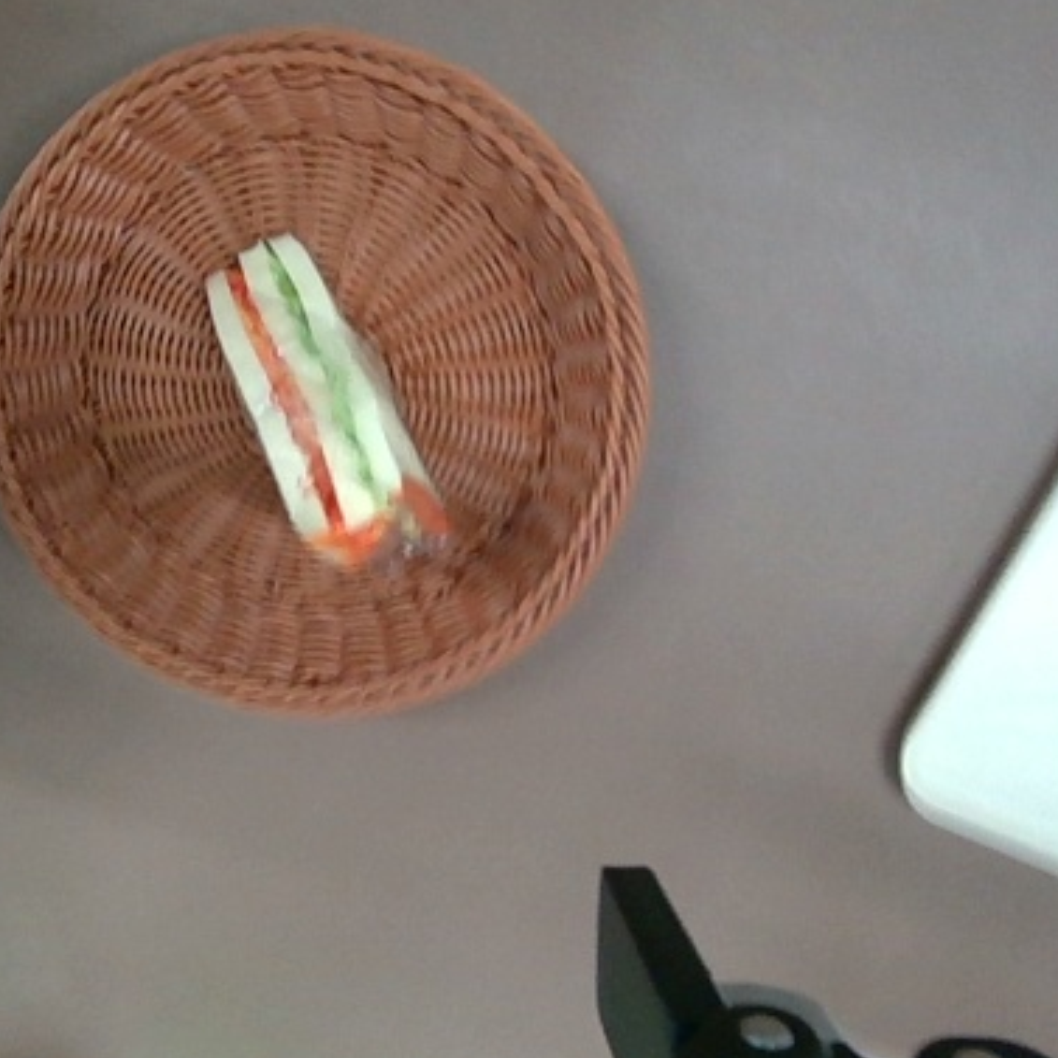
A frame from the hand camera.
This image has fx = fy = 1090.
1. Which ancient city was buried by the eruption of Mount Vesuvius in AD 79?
Pompeii
2. 20 cm of clearance, enough for the basket at 481,259? (Y/N)
N
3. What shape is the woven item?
Round
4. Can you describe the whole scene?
A wrapped sandwich lies in a round brown wicker basket on a plain greyish surface. The corner of a white object shows at the right edge, and part of a black gripper is visible at the bottom.
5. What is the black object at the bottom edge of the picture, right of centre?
Part of the gripper
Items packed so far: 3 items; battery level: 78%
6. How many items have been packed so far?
So far, 3 items have been packed.
